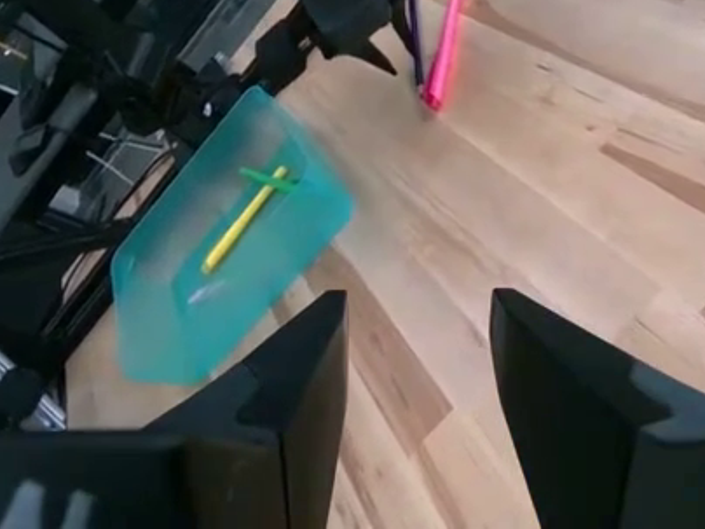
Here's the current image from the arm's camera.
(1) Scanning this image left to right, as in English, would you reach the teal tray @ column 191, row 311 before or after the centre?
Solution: Before
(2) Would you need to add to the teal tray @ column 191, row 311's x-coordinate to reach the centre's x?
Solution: Yes
